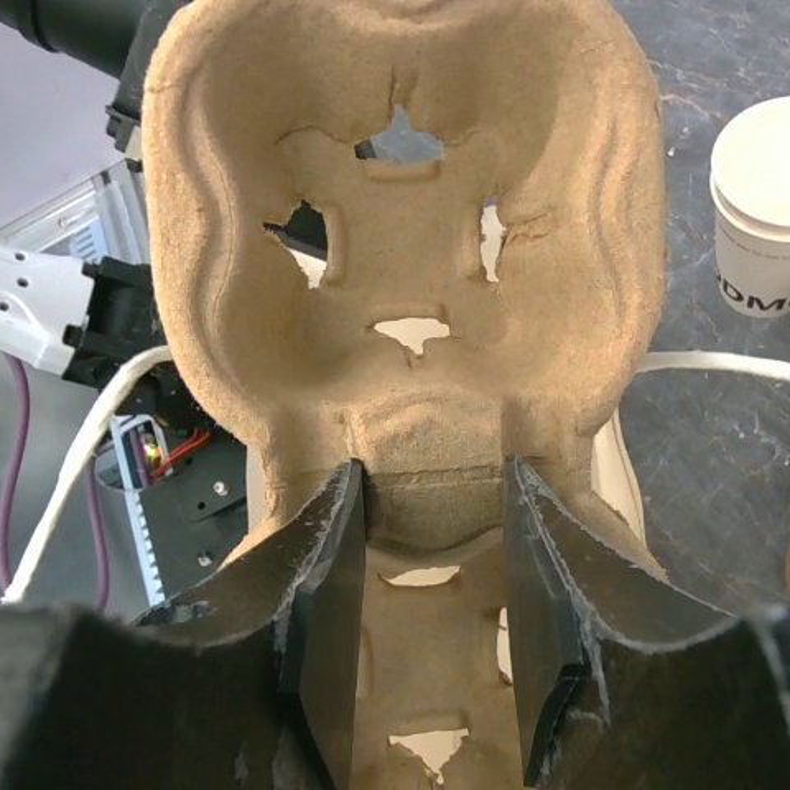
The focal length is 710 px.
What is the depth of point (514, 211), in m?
0.170
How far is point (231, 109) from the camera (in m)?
0.144
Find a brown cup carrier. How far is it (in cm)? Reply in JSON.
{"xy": [517, 78], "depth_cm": 15.4}
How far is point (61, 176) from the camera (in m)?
0.715
